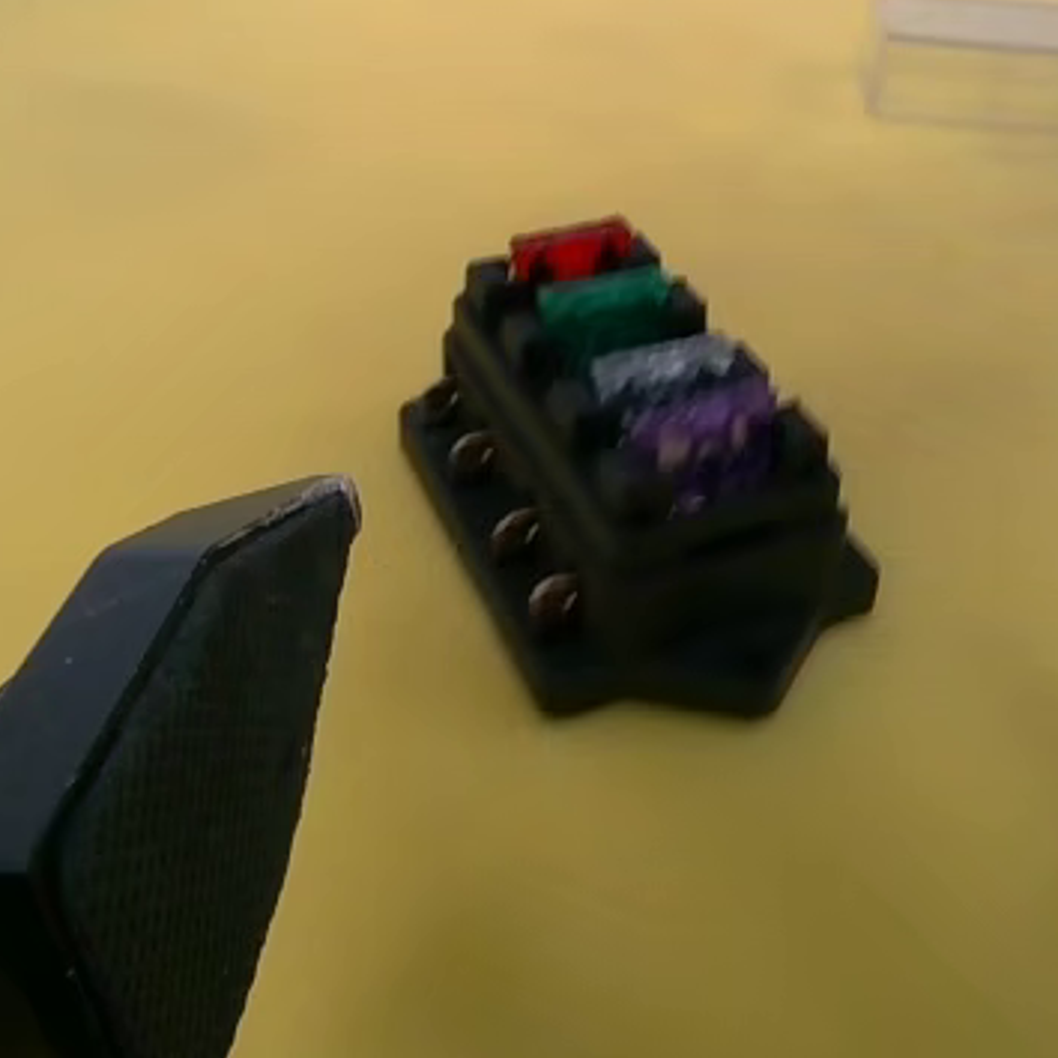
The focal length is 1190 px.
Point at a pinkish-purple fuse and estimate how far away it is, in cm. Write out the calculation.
Location: (703, 440)
Endpoints: (656, 466), (771, 426)
Size in pixels = √((771 − 656)² + (466 − 426)²) = 122 px
Physical size ≈ 1.6 cm
Distance = focal length × physical size / size in pixels = 1190 × 1.6 / 122 = 15.6 cm
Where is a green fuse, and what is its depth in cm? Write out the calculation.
Location: (611, 312)
Endpoints: (545, 329), (668, 302)
Size in pixels = √((668 − 545)² + (329 − 302)²) = 126 px
Physical size ≈ 1.9 cm
Distance = focal length × physical size / size in pixels = 1190 × 1.9 / 126 = 17.9 cm
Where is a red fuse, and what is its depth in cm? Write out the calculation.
Location: (572, 252)
Endpoints: (513, 265), (636, 240)
Size in pixels = √((636 − 513)² + (265 − 240)²) = 126 px
Physical size ≈ 2.0 cm
Distance = focal length × physical size / size in pixels = 1190 × 2.0 / 126 = 18.9 cm
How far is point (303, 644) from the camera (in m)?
0.087
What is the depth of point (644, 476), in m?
0.145
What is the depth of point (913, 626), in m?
0.166
